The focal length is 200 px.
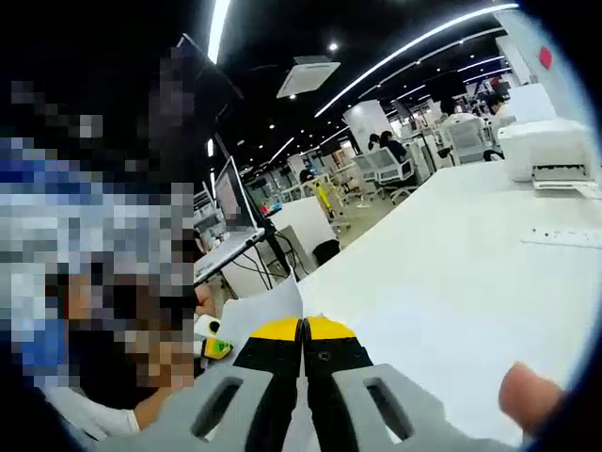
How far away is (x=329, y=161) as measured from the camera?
5.134m

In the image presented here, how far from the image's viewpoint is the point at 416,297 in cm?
25.8

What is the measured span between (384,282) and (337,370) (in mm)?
312

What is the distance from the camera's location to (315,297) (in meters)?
0.404

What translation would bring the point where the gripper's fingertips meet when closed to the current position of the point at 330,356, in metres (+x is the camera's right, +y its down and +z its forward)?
(0.001, 0.000, -0.056)

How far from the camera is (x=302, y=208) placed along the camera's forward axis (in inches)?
77.40

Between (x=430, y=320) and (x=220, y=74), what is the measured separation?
0.706 metres

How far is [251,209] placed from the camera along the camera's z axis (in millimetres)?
591

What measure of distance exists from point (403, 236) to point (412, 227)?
4.8cm

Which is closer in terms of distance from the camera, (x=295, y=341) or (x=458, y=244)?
(x=295, y=341)

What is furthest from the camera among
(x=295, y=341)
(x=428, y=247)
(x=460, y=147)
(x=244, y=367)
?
(x=460, y=147)

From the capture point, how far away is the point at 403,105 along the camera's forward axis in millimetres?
2612

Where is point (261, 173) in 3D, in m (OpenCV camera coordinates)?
(-1.028, -1.411, 4.920)

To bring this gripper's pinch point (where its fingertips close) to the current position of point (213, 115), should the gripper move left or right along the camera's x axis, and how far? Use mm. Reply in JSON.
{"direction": "left", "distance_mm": 282}

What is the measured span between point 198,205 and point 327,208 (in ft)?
9.634

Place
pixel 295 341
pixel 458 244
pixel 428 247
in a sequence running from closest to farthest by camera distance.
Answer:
1. pixel 295 341
2. pixel 458 244
3. pixel 428 247

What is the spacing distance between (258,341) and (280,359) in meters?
0.019

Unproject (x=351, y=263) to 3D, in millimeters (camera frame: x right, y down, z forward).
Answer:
(120, 84, 464)

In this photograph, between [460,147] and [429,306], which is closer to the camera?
[429,306]

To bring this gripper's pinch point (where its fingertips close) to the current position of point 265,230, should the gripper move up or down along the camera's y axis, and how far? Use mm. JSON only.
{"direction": "up", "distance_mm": 49}

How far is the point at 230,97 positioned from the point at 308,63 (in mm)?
2699

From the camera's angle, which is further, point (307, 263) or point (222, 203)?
point (307, 263)

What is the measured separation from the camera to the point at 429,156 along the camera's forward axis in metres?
2.857

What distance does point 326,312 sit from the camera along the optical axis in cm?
34.2

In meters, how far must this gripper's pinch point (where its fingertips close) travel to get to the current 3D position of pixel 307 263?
1.903

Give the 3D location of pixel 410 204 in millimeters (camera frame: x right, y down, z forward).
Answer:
(368, -80, 595)

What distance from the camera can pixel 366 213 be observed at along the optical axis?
3197 mm
